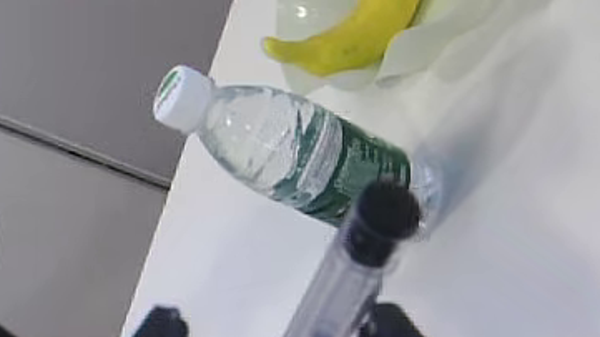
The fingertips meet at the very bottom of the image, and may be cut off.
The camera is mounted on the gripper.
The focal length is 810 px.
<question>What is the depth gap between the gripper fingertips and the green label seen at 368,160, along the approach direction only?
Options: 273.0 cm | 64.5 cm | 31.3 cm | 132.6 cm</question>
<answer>31.3 cm</answer>
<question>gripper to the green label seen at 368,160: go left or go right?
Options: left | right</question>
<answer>right</answer>
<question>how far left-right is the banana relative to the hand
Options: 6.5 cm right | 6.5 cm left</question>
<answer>6.5 cm right</answer>
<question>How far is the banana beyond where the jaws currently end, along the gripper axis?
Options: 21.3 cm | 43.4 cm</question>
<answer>43.4 cm</answer>
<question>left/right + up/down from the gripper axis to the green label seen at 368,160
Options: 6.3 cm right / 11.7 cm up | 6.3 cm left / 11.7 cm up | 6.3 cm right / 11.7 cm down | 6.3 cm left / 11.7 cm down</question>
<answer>6.3 cm right / 11.7 cm down</answer>
